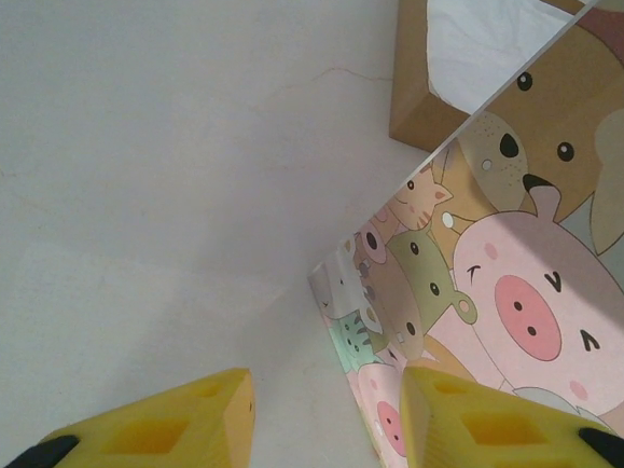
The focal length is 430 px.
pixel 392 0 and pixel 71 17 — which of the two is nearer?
pixel 71 17

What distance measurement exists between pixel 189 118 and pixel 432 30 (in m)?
0.211

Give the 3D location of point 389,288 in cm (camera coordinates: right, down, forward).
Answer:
(3.4, 2.4, 18.4)

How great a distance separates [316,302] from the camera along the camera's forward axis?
10.73 inches

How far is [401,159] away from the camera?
34.3cm

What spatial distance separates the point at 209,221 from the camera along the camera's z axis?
269 mm

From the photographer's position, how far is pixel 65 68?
27.6cm

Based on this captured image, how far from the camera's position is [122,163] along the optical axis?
264 mm

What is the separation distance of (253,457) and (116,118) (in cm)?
22.2

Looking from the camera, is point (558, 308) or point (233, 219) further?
point (233, 219)

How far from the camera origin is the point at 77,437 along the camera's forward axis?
0.211ft

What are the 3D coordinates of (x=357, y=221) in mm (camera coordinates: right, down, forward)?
(33, -9, 307)

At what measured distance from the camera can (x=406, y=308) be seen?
0.175 metres

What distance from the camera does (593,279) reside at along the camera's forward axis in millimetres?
104

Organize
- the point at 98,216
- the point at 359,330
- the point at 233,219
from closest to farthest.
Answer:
the point at 359,330 → the point at 98,216 → the point at 233,219

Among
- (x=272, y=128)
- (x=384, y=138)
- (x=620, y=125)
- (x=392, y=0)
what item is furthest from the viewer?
(x=392, y=0)

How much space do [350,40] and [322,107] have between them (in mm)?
86

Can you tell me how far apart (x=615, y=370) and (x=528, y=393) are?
0.093ft

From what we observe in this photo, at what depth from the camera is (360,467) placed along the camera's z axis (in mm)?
244

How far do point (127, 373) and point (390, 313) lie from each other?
0.142 meters

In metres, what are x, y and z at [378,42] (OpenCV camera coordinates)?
(0.062, -0.176, 0.386)

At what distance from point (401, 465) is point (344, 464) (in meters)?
0.035

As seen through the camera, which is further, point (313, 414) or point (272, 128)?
point (272, 128)
